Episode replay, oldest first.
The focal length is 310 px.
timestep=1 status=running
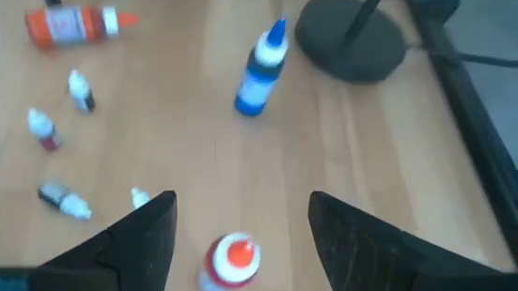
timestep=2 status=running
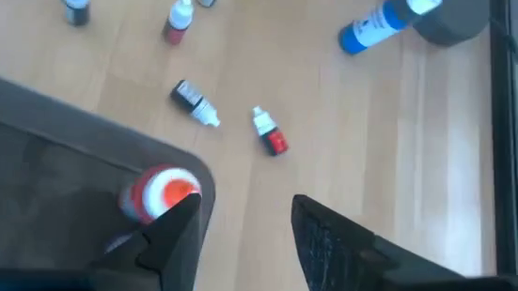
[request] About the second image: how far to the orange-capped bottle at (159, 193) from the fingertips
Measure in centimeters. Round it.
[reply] 6 cm
